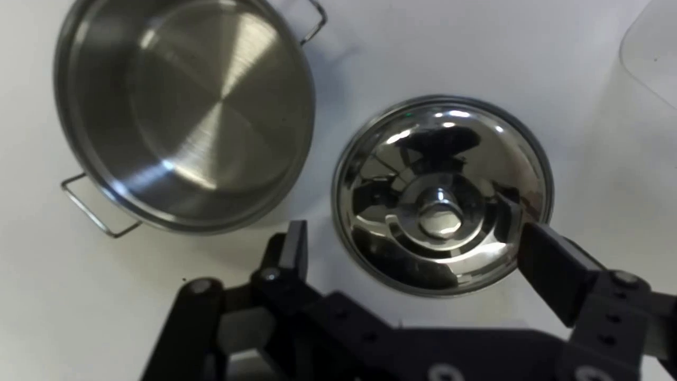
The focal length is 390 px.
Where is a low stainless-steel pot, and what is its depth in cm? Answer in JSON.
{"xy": [184, 89], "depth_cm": 17.6}
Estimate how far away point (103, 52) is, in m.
0.157
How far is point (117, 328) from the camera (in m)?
0.235
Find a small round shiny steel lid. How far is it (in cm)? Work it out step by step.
Location: (442, 178)
Opposite edges: (380, 279), (500, 109)
Span in pixels = √((500 − 380)² + (279 − 109)²) = 208 px
True span ≈ 9.5 cm
Distance from the camera = focal length × true span ÷ span in pixels = 390 × 9.5 ÷ 208 = 17.8 cm
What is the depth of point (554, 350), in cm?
8.9
